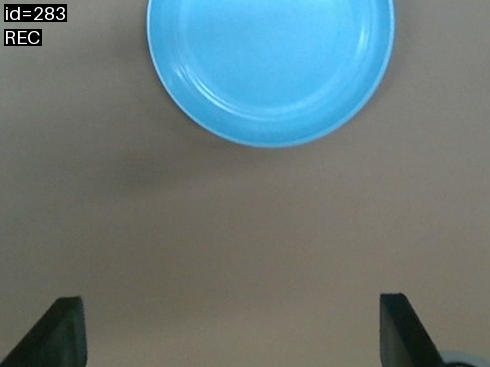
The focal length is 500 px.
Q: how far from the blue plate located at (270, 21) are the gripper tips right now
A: The gap is 29.0 cm.
